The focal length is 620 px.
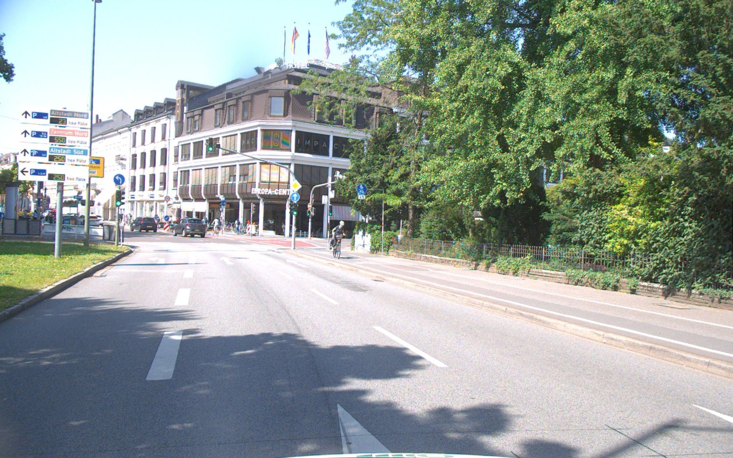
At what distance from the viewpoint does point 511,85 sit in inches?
795

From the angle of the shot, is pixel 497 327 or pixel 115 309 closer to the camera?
pixel 497 327

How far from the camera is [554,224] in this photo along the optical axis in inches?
766

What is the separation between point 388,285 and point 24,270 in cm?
949

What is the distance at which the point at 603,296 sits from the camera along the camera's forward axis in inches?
580

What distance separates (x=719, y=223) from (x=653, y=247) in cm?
210

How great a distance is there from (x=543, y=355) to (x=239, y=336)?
4.11m

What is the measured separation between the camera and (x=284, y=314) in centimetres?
1092

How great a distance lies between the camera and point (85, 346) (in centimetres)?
784

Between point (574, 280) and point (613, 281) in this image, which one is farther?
point (574, 280)

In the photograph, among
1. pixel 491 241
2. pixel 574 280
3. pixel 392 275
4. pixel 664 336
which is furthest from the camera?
pixel 491 241

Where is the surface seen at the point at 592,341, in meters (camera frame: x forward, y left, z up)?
(9.24, -3.30, -1.66)

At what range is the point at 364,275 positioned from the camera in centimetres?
2162

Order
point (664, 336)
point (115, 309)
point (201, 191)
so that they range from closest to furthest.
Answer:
point (664, 336)
point (115, 309)
point (201, 191)

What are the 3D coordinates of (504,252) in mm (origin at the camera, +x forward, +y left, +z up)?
(22516, -4809, -955)

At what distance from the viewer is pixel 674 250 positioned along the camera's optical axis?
14.5 metres

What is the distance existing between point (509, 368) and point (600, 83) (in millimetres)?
13245

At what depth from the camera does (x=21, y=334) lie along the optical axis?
8.54 metres

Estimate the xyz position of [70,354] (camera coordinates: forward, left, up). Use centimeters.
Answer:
(737, 360, -148)

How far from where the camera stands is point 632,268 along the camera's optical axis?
15.8m

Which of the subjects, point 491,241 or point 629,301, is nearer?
point 629,301

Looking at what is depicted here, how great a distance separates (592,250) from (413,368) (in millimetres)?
11787

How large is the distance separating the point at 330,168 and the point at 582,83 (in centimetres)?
4922
